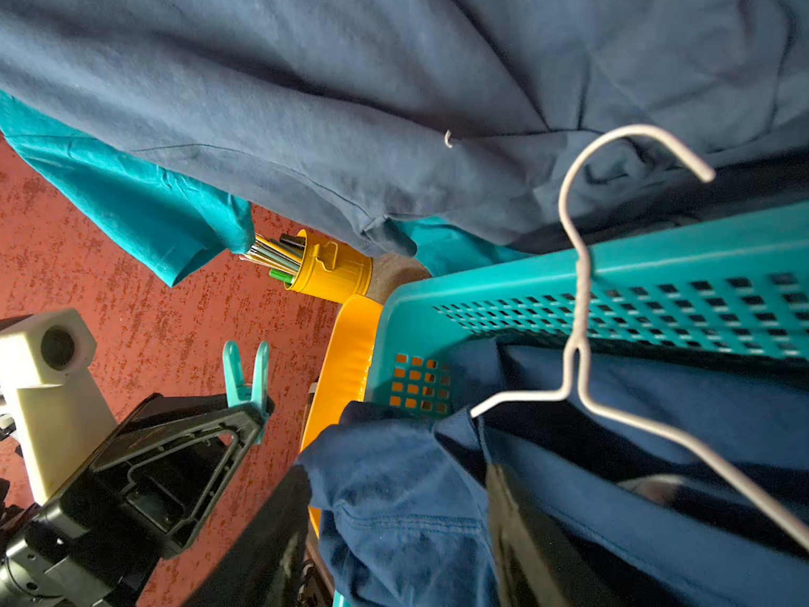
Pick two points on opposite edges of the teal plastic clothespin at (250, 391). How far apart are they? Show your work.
True size ≈ 2.2 cm
Edge pixels: (227, 392), (267, 391)
Size in pixels = √((267 - 227)² + (392 - 391)²) = 40 px
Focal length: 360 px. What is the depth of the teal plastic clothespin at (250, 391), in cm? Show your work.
Depth = focal length · true size / size in pixels = 360 · 2.2 / 40 = 19.8 cm
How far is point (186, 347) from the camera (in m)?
0.619
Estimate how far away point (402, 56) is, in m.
0.190
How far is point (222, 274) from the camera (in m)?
0.648
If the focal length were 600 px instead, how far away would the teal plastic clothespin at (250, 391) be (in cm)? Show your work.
Depth = focal length · true size / size in pixels = 600 · 2.2 / 40 = 33.0 cm
